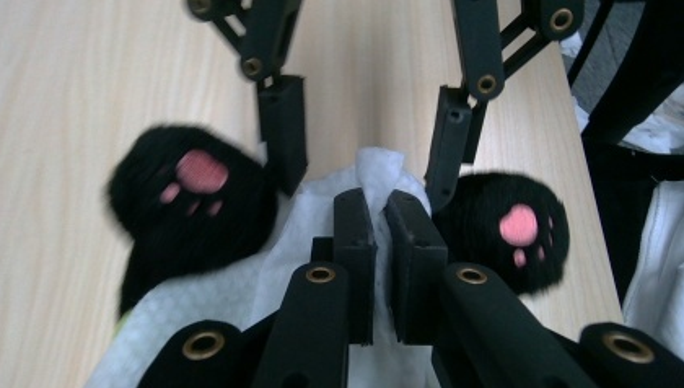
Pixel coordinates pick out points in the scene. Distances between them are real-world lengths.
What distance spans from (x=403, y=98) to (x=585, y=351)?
0.692ft

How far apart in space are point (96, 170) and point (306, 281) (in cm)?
24.8

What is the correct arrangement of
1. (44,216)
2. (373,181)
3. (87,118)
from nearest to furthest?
(373,181) → (44,216) → (87,118)

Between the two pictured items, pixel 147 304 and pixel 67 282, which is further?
pixel 67 282

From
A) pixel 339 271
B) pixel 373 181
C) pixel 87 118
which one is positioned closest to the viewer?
pixel 339 271

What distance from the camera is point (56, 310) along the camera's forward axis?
22.0 cm

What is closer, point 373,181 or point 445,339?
point 445,339

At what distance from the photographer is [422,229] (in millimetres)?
80

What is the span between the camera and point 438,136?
0.113m

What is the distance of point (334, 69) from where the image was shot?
257 mm

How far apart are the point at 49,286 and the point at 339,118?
0.217 m

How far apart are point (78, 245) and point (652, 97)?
537 millimetres

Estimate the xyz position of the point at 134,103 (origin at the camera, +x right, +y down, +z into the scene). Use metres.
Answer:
(-0.156, -0.068, 0.264)

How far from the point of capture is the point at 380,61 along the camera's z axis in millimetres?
256

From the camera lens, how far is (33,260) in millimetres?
231

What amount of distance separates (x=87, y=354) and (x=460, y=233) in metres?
0.231

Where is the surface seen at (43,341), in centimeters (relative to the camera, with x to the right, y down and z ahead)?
(-18.2, 9.0, 21.4)

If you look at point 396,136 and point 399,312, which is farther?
point 396,136

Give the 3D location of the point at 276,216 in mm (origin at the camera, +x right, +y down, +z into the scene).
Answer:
(-22, 7, 117)

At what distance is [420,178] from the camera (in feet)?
0.745

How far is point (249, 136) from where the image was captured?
247 millimetres

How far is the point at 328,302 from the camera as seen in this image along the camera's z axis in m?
0.062

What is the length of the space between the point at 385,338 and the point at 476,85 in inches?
2.95
